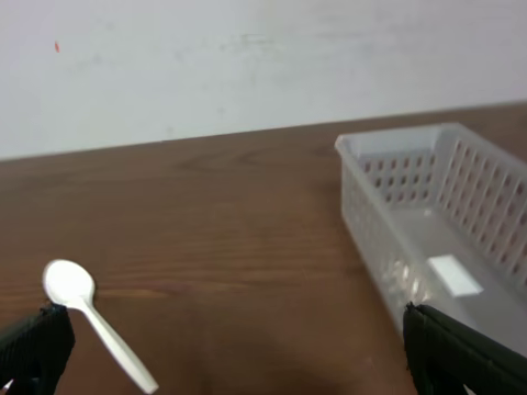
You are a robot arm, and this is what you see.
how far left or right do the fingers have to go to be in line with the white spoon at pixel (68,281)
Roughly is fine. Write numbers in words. Left by fifteen centimetres.
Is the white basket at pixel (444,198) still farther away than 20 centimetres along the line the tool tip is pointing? Yes.
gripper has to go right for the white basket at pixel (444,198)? Yes.
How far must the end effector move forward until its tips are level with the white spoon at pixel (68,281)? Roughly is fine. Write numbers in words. Nineteen centimetres.
